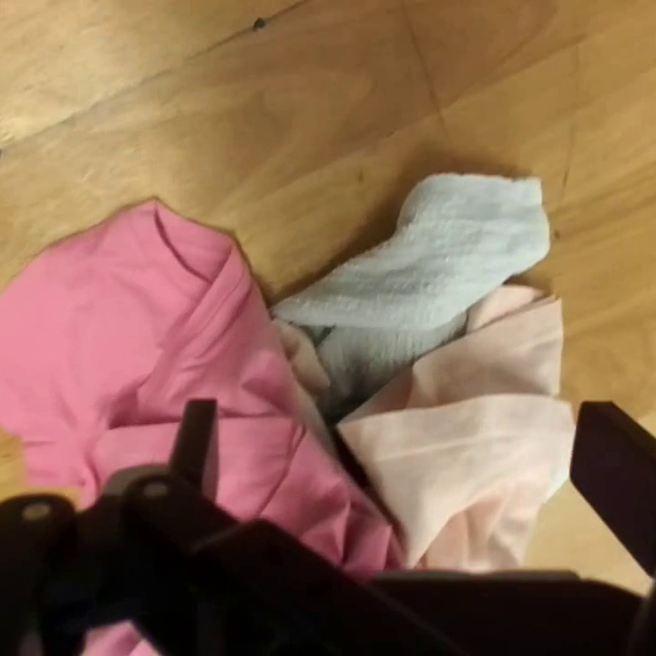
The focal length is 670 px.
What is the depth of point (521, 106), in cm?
34.8
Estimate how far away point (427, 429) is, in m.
0.316
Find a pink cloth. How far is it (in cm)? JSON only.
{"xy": [126, 331], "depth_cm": 36.0}
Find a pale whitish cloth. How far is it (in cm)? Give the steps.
Position in the image: (381, 311)
Endpoints: (320, 360), (532, 179)
Apparent size = √((532 - 320)² + (360 - 179)²) = 279 px
Actual size ≈ 14.5 cm
Distance from the camera = focal length × actual size / apparent size = 670 × 14.5 / 279 = 34.8 cm
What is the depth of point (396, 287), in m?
0.325
